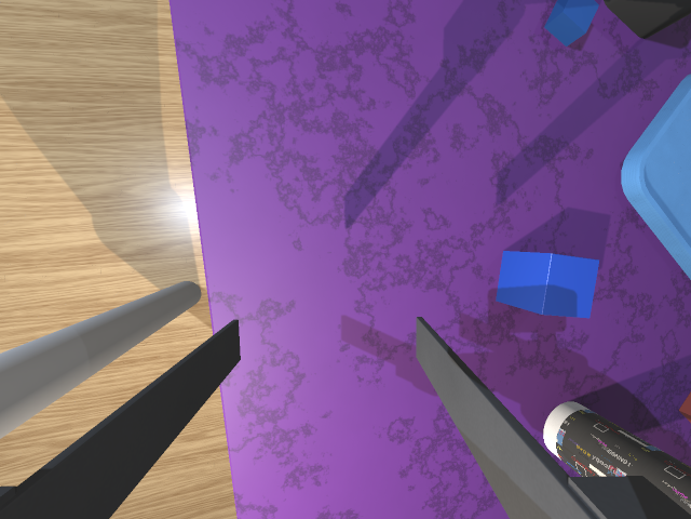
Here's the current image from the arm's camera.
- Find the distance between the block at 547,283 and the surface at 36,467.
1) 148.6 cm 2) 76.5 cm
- 1
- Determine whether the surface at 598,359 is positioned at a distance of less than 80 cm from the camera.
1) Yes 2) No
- 1
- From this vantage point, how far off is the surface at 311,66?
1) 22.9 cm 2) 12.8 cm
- 1
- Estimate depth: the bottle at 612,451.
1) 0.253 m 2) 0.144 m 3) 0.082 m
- 1
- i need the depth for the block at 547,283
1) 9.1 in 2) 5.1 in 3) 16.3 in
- 1
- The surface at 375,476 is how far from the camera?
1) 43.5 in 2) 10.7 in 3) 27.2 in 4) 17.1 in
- 2
